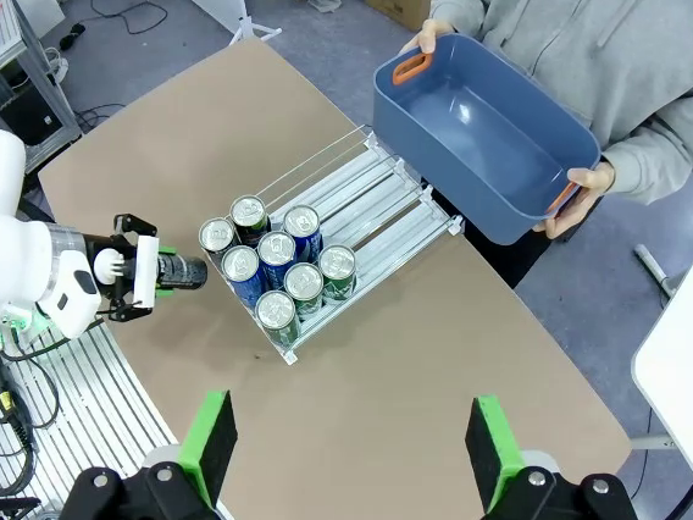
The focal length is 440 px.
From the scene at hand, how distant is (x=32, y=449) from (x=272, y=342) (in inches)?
24.16

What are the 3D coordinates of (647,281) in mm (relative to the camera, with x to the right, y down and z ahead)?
(1419, 82, 1733)

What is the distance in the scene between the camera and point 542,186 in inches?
23.43

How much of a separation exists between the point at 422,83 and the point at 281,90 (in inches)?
14.17

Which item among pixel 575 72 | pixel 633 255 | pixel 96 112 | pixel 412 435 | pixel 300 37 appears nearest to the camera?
pixel 575 72

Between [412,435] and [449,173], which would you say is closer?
[449,173]

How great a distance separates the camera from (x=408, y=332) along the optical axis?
69.9cm

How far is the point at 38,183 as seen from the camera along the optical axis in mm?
1734

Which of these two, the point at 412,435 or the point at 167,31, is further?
the point at 167,31

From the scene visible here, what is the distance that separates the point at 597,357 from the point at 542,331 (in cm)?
118.2

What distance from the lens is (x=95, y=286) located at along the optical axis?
1.316 ft

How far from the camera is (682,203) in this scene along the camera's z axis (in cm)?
189.8

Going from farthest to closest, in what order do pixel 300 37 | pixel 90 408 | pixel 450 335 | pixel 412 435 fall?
1. pixel 300 37
2. pixel 90 408
3. pixel 450 335
4. pixel 412 435

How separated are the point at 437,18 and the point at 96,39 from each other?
2.419 meters

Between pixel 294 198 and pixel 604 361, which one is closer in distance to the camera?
pixel 294 198

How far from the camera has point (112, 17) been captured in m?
2.193

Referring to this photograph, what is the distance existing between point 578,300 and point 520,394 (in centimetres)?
124.0

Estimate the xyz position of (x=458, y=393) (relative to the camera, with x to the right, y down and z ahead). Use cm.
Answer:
(17.9, 21.3, 66.6)

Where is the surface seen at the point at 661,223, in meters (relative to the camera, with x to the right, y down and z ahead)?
(1.617, -0.206, 1.844)

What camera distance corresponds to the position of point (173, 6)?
220.9 centimetres

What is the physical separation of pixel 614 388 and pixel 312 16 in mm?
2376

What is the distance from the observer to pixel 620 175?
0.527 m

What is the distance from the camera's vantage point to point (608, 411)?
661 millimetres
